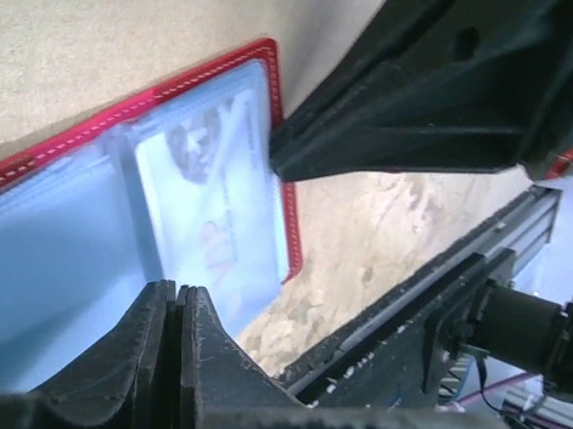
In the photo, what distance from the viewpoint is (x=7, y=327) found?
4.86 inches

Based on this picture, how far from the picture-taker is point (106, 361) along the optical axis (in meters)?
0.08

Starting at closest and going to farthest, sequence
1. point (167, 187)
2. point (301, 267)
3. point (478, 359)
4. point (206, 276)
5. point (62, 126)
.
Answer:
point (62, 126) → point (167, 187) → point (206, 276) → point (301, 267) → point (478, 359)

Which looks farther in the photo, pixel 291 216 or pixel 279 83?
pixel 291 216

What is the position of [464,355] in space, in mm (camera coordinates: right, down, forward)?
(144, 116, 461)

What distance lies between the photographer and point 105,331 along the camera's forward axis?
0.15 m

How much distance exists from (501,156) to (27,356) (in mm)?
157

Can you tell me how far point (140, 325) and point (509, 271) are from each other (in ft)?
1.72

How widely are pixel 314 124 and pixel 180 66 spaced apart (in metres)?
0.05

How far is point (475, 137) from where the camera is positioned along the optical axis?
0.593 ft

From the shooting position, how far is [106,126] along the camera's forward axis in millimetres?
141

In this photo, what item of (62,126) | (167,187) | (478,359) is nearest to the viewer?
(62,126)

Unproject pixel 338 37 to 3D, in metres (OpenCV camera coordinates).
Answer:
(0.021, -0.076, 0.228)

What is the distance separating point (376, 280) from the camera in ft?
1.09

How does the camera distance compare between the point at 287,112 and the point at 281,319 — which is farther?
the point at 281,319

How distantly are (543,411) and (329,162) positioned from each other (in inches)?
29.00

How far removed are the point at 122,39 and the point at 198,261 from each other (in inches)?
2.95

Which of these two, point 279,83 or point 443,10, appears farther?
point 279,83

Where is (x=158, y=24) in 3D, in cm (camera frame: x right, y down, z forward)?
(-3.7, -5.6, 14.9)

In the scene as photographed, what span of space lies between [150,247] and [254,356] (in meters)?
0.10

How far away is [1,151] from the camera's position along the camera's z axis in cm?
11.9

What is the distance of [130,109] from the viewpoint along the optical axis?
5.75 inches

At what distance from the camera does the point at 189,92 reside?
16.2 cm
